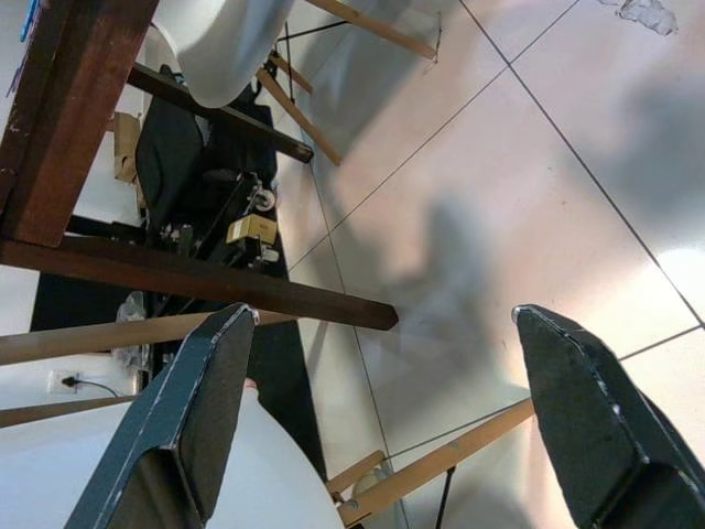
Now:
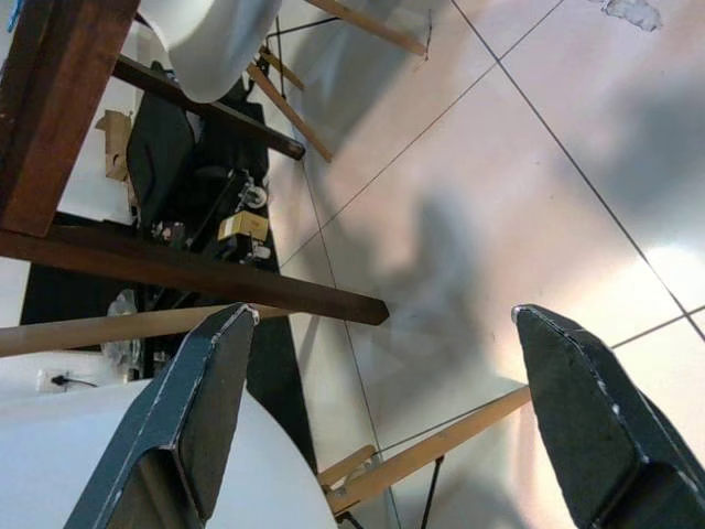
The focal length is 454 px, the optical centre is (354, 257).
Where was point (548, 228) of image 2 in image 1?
[559, 234]
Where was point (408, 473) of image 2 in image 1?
[419, 484]
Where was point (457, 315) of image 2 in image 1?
[467, 321]
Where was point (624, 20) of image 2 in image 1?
[638, 24]
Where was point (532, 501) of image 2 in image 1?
[544, 511]
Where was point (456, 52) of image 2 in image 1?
[466, 55]
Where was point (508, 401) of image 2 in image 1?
[519, 410]
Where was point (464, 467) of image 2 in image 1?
[475, 476]
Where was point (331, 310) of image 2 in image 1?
[339, 315]
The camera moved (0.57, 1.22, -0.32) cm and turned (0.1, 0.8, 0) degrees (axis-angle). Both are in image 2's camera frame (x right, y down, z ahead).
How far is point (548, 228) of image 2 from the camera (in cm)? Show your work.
Match in image 1: (559, 234)
Lens distortion: small
Without the rotation = (559, 234) rotated by (-0.1, -0.8, 0) degrees = (551, 235)
Shift in y = 235 − 228 = 7 px, too small to triangulate
Estimated depth ≈ 74.7 cm
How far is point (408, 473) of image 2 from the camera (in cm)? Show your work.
Match in image 1: (419, 484)
Lens distortion: small
Without the rotation = (419, 484) rotated by (-0.1, -0.8, 0) degrees = (413, 485)
Shift in y = 485 − 473 = 12 px
Pixels from centre = 485 − 257 = 228 px
Depth = (focal length × move down − pixels from centre × move ahead) / shift = (454 × 1.22 − 228 × (-0.32)) / 12 = (553.88 − (-72.96)) / 12 = 626.84 / 12 = 52.2 cm
